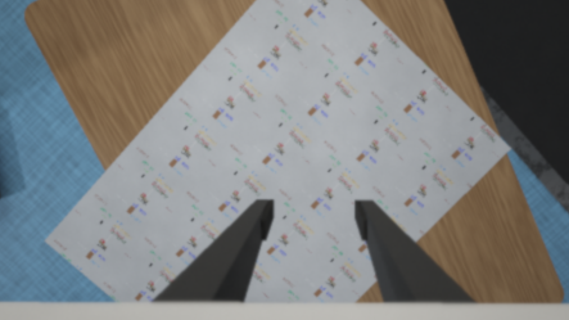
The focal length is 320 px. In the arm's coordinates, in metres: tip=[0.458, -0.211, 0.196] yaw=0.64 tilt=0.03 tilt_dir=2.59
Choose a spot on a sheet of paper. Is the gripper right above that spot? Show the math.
Sheet of paper: pixel (290, 139)
Where the gripper would land: (316, 163)
Offset right in the image ≈ -0.018 m
Offset up in the image ≈ 0.019 m
Image right, in the arm's axes = (cos(yaw), sin(yaw)) = (cos(0.64), sin(0.64)) = (0.802, 0.597)
Image up, in the arm's axes = (-sin(yaw), cos(yaw)) = (-0.597, 0.802)
Move = offset right × image right + offset up × image up = -0.018 × (0.802, 0.597) + 0.019 × (-0.597, 0.802) = (-0.026, 0.004) m
Target = tip + move = (0.458, -0.211) + (-0.026, 0.004) = (0.432, -0.207) m
Length of the move = √((-0.026)² + 0.004²) = 0.026 m
Lined up (within 0.02 m)? 0.026 ≥ 0.02, so no
